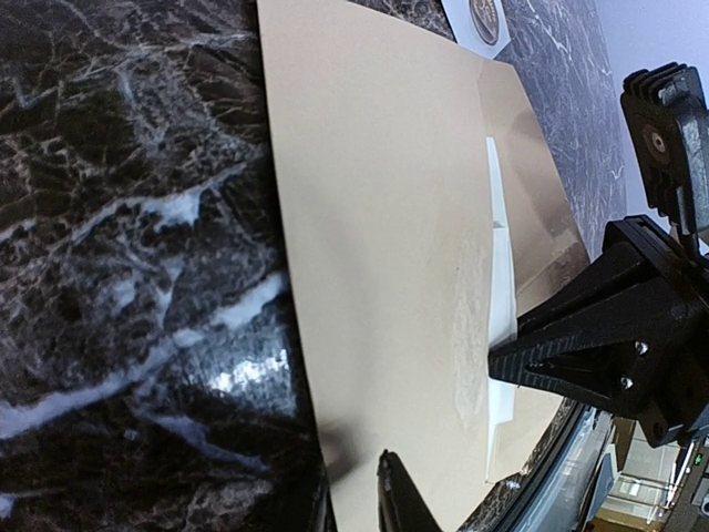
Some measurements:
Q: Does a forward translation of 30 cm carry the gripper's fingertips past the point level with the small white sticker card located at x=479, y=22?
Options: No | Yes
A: Yes
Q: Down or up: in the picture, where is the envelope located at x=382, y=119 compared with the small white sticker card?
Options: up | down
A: down
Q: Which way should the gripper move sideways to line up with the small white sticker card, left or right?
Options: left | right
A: right
